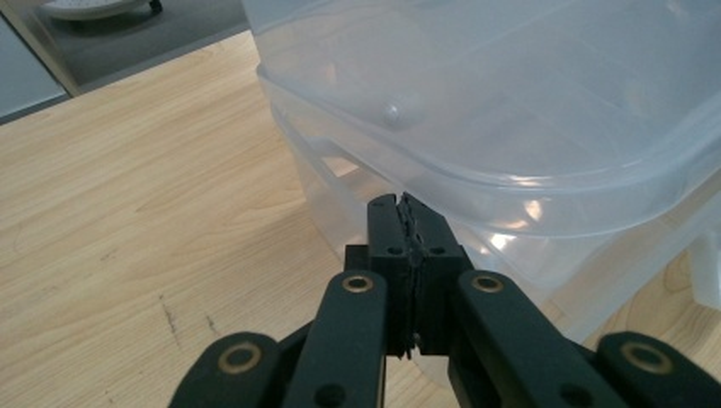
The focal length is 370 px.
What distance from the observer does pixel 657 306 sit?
0.756 feet

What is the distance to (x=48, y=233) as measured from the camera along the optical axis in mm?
275

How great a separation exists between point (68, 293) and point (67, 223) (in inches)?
2.48

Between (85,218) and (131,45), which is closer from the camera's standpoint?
(85,218)

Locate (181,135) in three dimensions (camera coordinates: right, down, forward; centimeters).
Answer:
(-16.3, -6.3, 33.3)

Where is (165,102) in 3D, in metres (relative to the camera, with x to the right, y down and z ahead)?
(-0.191, -0.100, 0.360)

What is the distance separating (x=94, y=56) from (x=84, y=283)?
5.271 ft

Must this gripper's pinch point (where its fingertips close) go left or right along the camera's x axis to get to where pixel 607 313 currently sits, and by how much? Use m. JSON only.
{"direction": "right", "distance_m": 0.146}

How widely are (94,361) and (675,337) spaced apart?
1.147 ft

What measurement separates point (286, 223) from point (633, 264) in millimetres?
243

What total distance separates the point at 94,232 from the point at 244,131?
0.141 meters

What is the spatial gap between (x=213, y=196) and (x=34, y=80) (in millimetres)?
1314

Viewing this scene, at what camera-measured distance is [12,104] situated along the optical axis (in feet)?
3.817

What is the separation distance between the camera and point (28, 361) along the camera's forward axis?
0.726 feet

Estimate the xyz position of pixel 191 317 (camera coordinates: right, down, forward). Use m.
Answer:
(-0.108, 0.072, 0.235)

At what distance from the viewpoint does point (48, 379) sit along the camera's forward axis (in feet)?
0.705

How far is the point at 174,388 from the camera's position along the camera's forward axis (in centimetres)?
21.1

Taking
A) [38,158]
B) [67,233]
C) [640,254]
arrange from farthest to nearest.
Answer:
[38,158] → [67,233] → [640,254]

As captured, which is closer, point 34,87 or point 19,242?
point 19,242

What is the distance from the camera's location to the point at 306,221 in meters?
0.276

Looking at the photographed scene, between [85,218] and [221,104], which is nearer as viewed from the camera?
[85,218]

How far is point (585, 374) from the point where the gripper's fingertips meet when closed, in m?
0.069

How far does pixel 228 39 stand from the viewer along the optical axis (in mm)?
424

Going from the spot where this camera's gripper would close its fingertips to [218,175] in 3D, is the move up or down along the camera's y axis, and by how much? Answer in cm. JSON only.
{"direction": "up", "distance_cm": 3.1}

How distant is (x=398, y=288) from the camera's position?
80 mm

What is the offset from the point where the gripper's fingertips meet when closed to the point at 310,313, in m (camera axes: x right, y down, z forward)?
(-0.042, 0.062, 0.121)

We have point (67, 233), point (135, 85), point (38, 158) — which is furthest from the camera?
point (135, 85)
